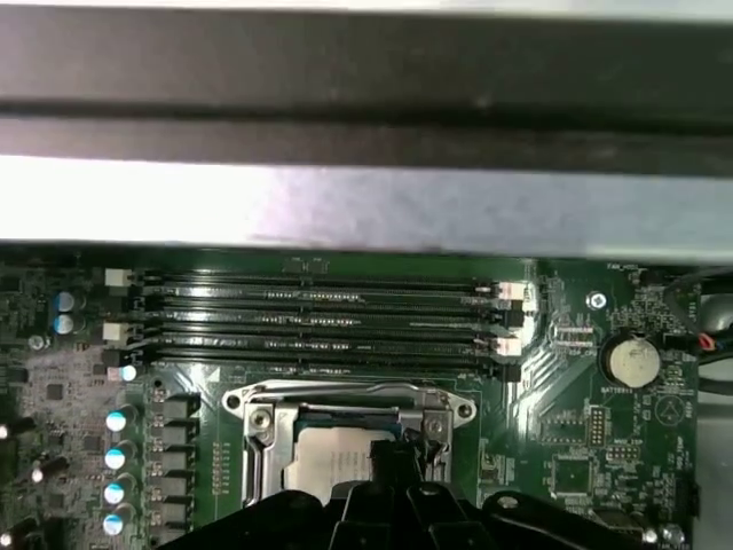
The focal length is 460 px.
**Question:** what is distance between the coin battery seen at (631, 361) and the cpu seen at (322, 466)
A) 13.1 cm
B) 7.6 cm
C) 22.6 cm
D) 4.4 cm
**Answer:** A

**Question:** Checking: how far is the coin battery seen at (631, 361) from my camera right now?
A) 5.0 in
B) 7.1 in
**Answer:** B

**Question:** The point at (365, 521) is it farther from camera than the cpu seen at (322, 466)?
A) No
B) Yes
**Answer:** A

